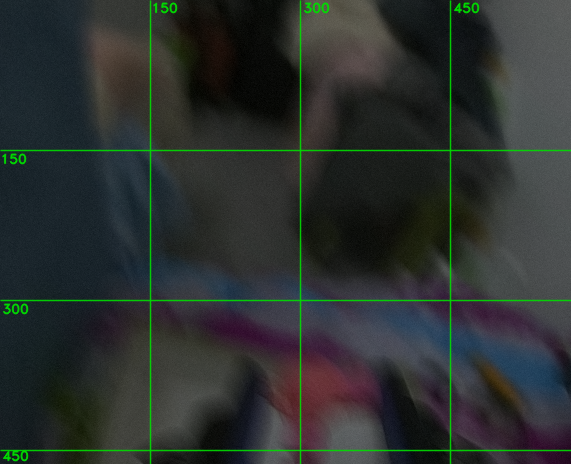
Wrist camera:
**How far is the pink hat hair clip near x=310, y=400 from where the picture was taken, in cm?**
11.4 cm

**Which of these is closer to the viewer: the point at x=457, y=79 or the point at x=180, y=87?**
The point at x=180, y=87

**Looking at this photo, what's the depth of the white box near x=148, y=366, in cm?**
33.2 cm

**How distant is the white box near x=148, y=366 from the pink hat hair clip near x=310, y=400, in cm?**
26.8 cm

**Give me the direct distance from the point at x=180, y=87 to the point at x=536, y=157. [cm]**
84.0 cm

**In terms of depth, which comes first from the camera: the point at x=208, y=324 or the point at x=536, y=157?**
The point at x=208, y=324

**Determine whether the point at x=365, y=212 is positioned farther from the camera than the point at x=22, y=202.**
Yes

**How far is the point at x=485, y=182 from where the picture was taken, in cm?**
69.8 cm

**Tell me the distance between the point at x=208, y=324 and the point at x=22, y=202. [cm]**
24.8 cm

